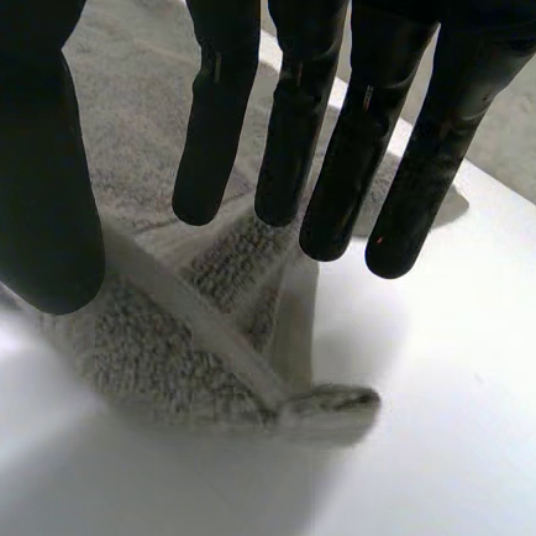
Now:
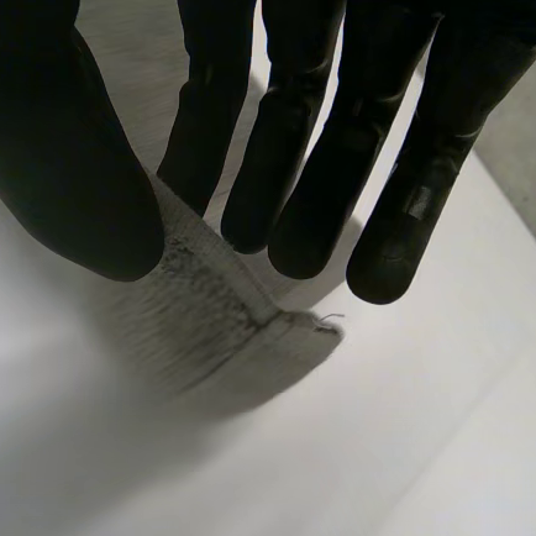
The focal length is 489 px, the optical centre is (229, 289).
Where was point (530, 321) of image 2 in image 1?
out of view
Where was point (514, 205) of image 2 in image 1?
out of view
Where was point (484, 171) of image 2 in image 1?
[507, 188]
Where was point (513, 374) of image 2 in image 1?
out of view
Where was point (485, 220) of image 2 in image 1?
out of view
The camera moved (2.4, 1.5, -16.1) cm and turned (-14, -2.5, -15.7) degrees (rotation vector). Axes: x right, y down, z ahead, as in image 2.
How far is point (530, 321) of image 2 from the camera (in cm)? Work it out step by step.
Same point in image 1: out of view, so can't triangulate
Estimated depth ≈ 54.8 cm
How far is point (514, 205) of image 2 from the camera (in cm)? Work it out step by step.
Same point in image 1: out of view, so can't triangulate
Estimated depth ≈ 64.7 cm
